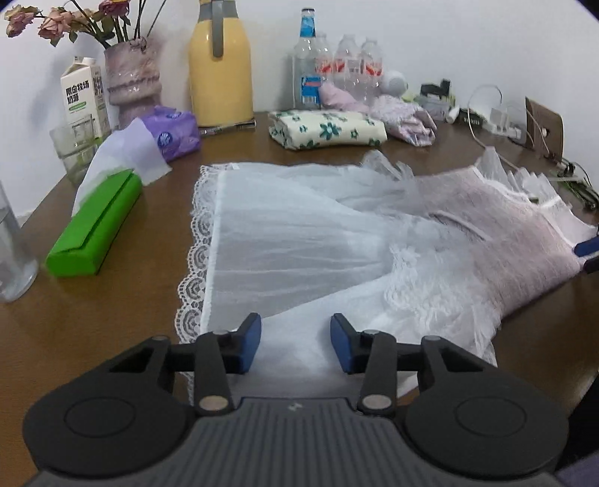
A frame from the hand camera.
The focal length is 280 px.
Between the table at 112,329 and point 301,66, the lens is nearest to the table at 112,329.
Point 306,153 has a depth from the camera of 40.4 centimetres.
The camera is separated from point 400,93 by 67.0 centimetres.
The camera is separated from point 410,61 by 65.8 centimetres.
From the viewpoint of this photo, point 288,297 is 16.4 centimetres away.
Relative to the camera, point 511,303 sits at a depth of 16.9 centimetres.
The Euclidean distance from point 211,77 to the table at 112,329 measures 51.9 centimetres.
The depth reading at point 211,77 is 47.3 centimetres.
